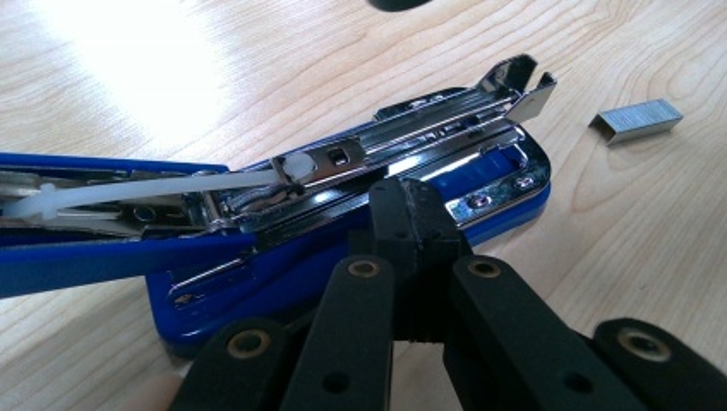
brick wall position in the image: not in the image
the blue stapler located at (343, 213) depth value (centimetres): 9.6
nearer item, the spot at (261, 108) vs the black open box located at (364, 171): no black open box in this image
